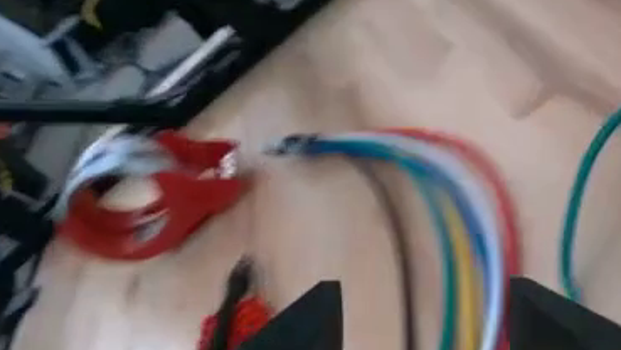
please estimate depth for point (332, 167)
approx. 379 millimetres
Which is the more faraway one, point (222, 153) or point (371, 318)?
point (222, 153)
Is point (15, 325) at a shallower depth than point (359, 95)? Answer yes or no.
no
what depth is point (542, 268) at
approx. 223 millimetres
If you stretched a string from point (332, 167) straight to point (15, 325), how long would it be?
approx. 405 millimetres
Depth of point (286, 159) from the viewer?
approx. 424 millimetres
